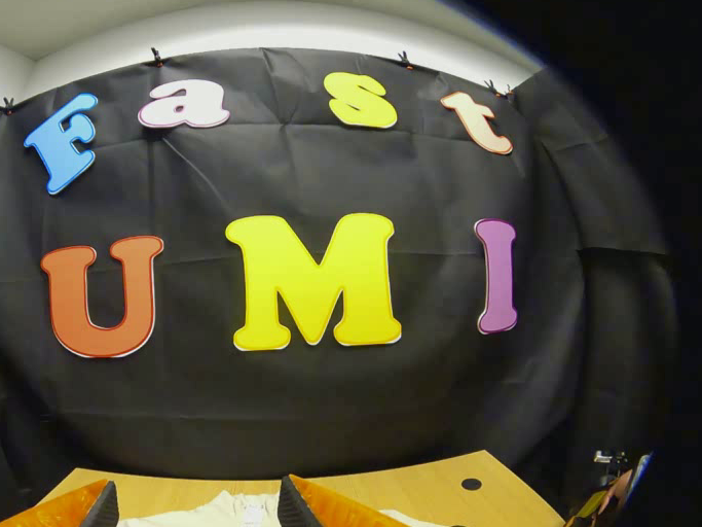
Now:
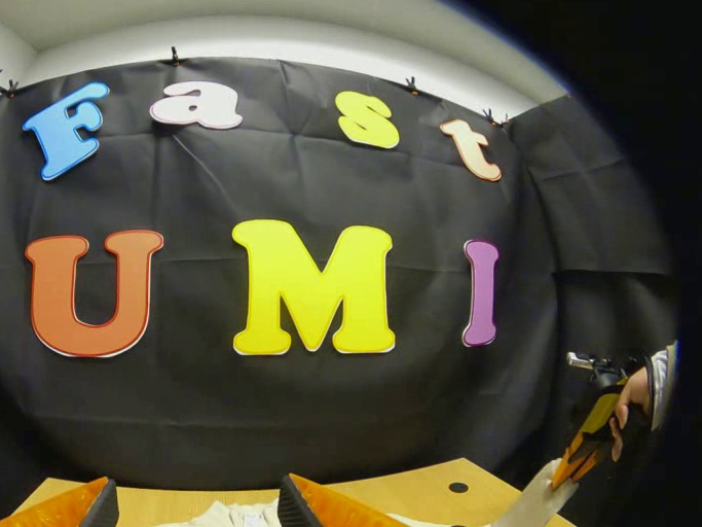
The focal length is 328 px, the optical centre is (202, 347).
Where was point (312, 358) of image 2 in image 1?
[314, 352]
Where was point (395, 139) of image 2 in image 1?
[392, 117]
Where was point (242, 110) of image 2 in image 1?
[229, 105]
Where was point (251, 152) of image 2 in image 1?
[241, 148]
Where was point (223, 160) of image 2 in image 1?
[213, 158]
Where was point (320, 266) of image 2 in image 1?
[316, 258]
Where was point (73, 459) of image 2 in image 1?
[97, 451]
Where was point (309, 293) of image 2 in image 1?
[307, 287]
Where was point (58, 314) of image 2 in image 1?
[74, 320]
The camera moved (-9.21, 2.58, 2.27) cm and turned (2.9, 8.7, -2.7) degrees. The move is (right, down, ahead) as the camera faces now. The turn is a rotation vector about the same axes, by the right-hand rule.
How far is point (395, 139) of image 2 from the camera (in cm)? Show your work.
Same point in image 1: (392, 117)
Lens distortion: too large to triangulate
Depth by eye ≈ 55.5 cm
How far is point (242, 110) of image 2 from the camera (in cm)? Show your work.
Same point in image 1: (229, 105)
Lens distortion: too large to triangulate
Depth by eye ≈ 58.1 cm
